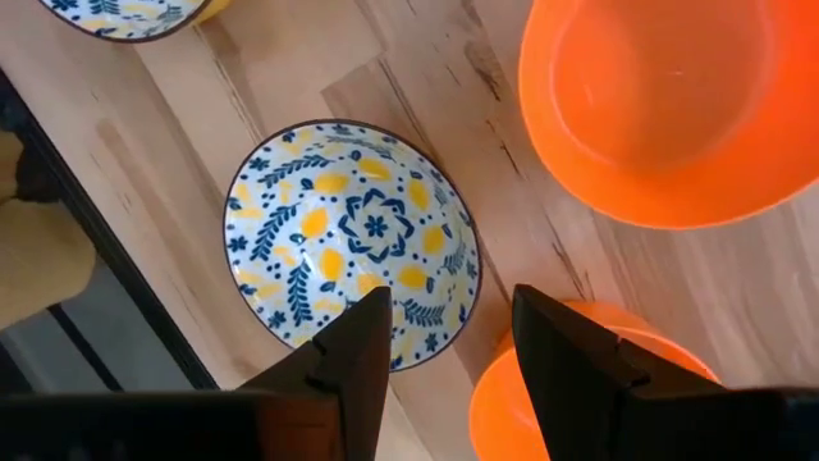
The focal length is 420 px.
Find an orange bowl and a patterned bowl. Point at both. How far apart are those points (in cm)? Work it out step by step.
Orange bowl: at (669, 88), depth: about 18.2 cm
Patterned bowl: at (348, 222), depth: about 23.0 cm
Offset in the image plane: about 16.0 cm
Depth offset = 23.0 - 18.2 = 4.8 cm
Distance = sqrt(offset in the image plane^2 + depth offset^2) = sqrt(16.0^2 + 4.8^2) = 16.7 cm
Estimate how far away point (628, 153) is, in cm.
19.4
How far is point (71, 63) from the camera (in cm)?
24.9
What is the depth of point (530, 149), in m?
0.207
